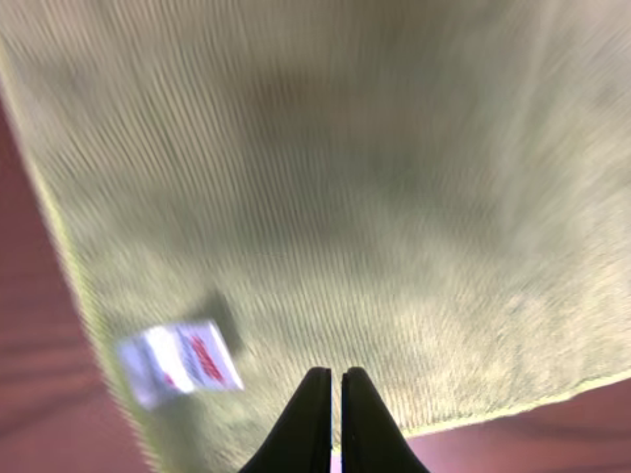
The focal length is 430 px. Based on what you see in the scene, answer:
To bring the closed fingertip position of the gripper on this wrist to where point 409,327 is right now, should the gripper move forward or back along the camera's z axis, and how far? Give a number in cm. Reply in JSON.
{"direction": "forward", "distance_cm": 4.8}

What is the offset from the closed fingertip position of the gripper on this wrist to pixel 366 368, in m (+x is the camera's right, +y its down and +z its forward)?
(0.014, 0.011, 0.050)

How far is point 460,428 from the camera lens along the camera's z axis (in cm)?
15.2

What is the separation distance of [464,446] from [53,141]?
172mm

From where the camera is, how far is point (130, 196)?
0.442 ft

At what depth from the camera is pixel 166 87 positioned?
129 millimetres

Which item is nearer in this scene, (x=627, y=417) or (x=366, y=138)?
(x=366, y=138)

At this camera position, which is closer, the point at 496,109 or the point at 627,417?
the point at 496,109

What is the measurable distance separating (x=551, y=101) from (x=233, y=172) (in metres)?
0.10

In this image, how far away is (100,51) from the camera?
12.7cm

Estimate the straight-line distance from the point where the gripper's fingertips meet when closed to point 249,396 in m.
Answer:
0.06

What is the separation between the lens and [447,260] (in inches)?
5.46

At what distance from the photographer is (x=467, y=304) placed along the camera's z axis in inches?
5.56

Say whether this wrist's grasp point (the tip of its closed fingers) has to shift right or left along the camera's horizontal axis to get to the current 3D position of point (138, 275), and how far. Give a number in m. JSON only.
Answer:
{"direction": "left", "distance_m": 0.060}

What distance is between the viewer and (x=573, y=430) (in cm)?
15.3

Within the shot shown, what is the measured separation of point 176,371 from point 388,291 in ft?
0.25

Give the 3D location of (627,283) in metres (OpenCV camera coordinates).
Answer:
(0.107, 0.016, 0.141)

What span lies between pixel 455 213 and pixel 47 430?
15.6cm

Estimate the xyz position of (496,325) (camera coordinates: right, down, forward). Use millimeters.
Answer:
(62, 30, 143)

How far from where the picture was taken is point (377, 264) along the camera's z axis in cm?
13.9

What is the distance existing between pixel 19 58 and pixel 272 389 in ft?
0.42

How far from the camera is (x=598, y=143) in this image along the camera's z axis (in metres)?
0.13

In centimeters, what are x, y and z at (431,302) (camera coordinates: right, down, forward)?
(3.9, 2.2, 14.1)

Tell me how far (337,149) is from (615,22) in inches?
3.71

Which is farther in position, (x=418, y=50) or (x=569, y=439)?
(x=569, y=439)
